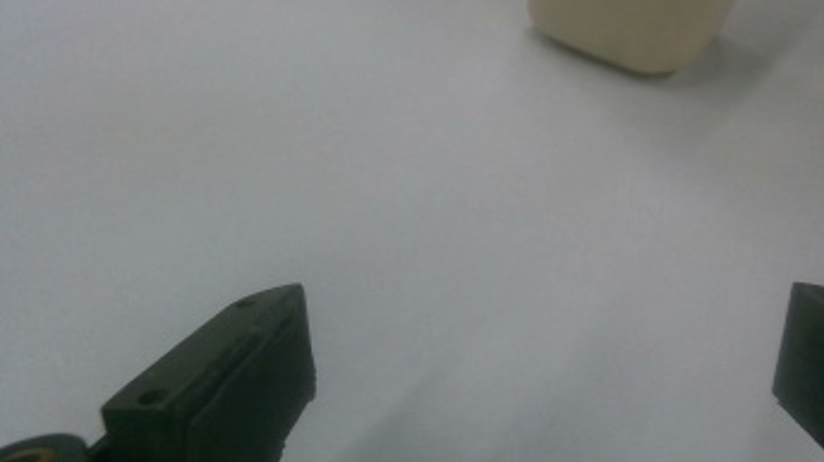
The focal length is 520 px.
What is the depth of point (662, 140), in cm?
20.3
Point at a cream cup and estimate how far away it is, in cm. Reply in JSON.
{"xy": [633, 25], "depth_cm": 21.0}
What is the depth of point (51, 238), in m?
0.155
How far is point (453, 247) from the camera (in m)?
0.163
